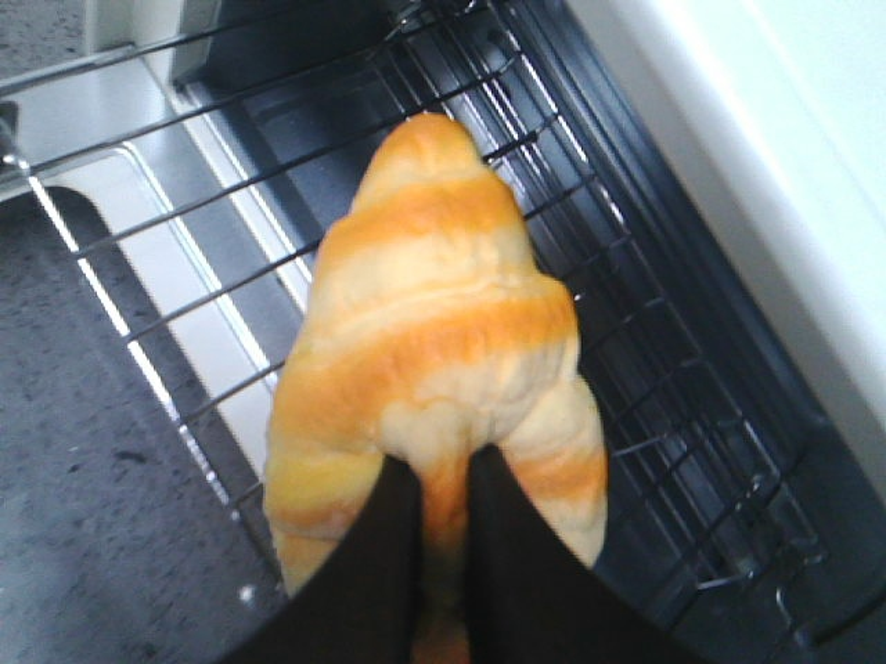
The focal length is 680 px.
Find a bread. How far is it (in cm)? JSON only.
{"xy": [435, 352], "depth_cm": 11.5}
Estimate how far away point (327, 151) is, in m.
0.230
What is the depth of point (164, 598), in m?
0.212
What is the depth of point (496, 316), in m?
0.123
